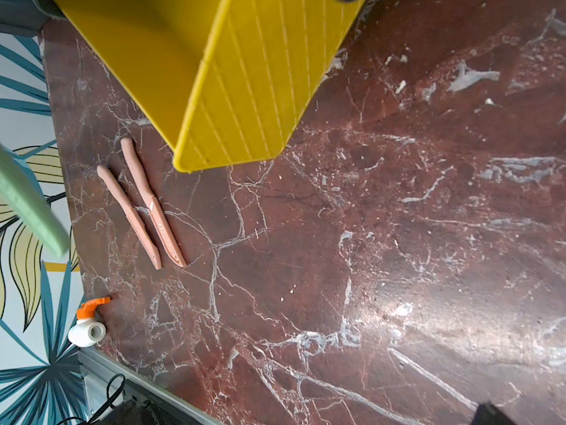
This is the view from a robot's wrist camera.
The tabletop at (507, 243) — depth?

Around 185 mm

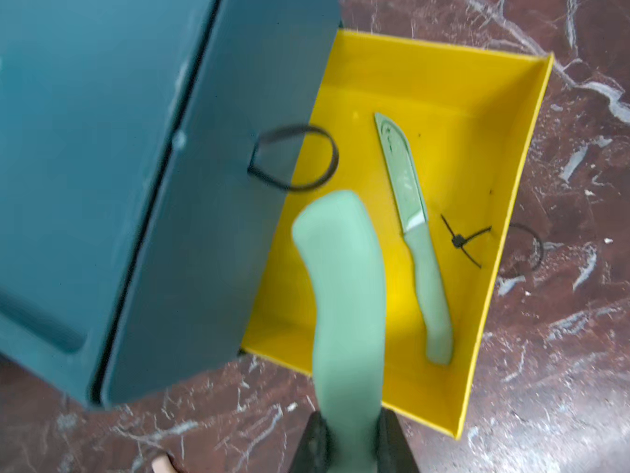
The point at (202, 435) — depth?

Around 344 mm

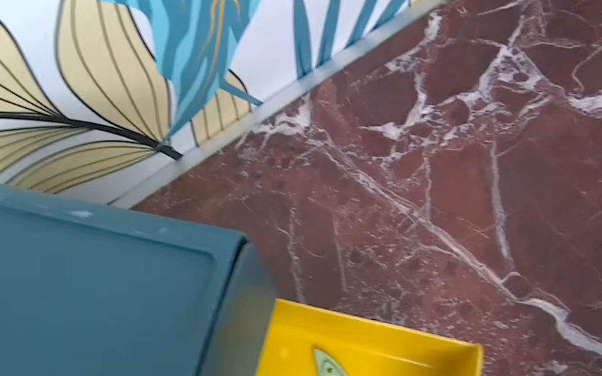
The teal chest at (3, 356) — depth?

Around 189 mm

